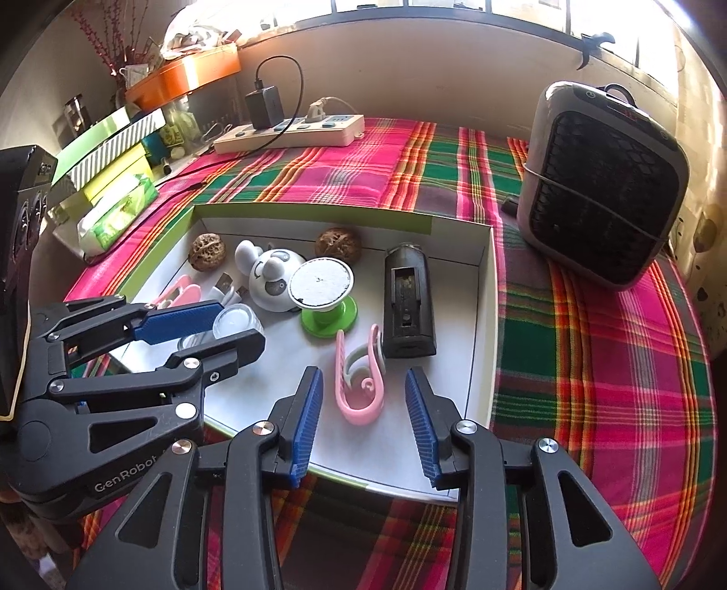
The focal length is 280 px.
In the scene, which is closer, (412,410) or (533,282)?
(412,410)

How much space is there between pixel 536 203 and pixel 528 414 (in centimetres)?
13.4

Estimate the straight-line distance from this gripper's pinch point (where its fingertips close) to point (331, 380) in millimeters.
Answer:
21

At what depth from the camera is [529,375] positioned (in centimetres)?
13.0

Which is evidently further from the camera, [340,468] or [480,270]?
[480,270]

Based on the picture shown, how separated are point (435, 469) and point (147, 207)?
0.459 metres

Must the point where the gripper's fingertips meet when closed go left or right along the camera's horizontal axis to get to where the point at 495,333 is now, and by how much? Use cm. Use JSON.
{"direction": "right", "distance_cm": 5.6}

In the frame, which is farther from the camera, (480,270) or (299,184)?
(299,184)

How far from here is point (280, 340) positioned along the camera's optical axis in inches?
6.23

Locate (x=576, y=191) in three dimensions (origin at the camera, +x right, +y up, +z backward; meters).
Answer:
(0.134, 0.071, -0.126)

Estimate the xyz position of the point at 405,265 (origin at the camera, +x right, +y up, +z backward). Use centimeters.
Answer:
(2.4, 2.1, -15.2)

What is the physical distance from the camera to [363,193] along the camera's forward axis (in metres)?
0.242

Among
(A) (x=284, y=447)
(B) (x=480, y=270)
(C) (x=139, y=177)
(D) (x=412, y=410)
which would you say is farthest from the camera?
(C) (x=139, y=177)

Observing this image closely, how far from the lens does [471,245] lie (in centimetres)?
16.3

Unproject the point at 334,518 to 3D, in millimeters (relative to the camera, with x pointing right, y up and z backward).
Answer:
(-12, -97, -100)

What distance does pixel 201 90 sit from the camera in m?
0.366

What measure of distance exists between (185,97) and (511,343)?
24.70 inches

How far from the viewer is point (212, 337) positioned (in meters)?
0.162

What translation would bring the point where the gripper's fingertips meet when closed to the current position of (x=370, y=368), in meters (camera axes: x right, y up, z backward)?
(0.003, 0.008, 0.005)

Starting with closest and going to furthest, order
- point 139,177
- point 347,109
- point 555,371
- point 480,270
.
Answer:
point 555,371, point 480,270, point 139,177, point 347,109

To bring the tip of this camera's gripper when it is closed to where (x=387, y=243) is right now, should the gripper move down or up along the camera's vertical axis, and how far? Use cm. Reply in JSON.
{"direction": "up", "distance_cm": 7.7}

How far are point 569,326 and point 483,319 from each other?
6.9cm

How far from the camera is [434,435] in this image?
74mm

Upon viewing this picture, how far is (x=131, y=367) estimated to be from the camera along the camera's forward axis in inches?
5.99

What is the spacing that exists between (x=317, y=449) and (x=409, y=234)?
0.444 ft

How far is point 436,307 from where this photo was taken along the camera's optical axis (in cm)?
16.0

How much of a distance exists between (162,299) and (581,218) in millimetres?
291
